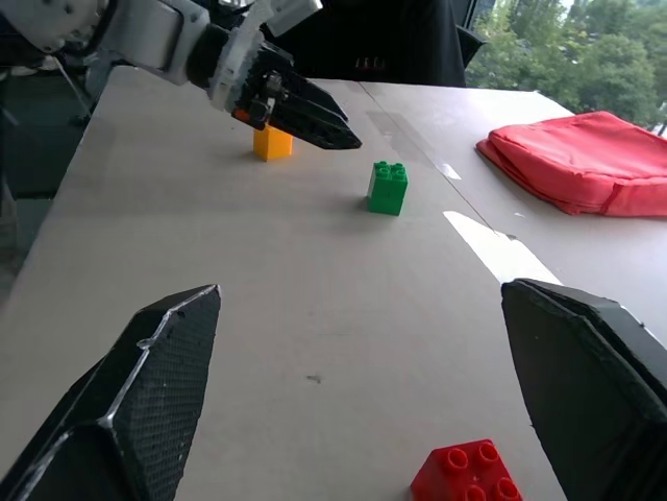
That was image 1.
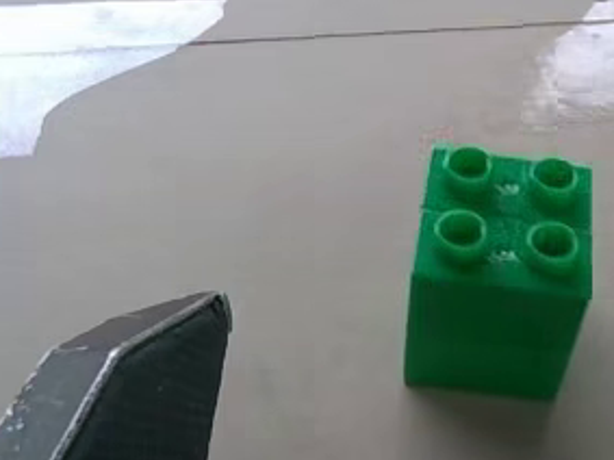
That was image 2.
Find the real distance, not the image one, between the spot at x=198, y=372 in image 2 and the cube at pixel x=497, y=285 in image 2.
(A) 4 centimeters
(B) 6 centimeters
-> B
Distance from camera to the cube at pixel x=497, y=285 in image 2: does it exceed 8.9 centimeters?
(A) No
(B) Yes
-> B
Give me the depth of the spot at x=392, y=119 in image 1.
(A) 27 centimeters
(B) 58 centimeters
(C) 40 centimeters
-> B
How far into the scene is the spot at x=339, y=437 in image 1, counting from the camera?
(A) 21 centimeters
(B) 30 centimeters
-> A
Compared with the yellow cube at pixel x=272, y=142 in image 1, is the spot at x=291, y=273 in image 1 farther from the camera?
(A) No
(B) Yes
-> A
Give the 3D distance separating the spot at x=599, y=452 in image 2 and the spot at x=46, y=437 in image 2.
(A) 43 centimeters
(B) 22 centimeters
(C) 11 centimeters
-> C
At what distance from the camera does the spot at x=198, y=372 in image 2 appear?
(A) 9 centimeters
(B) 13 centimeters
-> A
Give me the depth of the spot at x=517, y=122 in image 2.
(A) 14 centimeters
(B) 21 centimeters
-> B
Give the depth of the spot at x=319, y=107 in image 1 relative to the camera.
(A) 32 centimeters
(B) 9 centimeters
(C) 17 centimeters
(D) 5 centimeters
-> A
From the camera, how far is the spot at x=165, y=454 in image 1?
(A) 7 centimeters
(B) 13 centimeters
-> A
